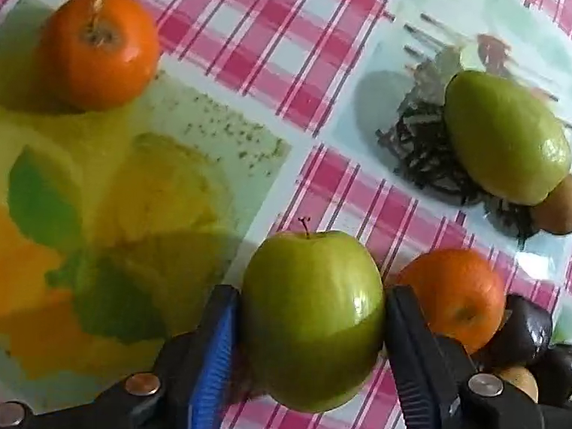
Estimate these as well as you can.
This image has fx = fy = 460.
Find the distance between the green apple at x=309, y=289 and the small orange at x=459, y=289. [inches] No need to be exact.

2

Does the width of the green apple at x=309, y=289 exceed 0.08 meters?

No.

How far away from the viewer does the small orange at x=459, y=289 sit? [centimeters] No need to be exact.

13

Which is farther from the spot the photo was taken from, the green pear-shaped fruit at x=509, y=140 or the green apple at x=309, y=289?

green pear-shaped fruit

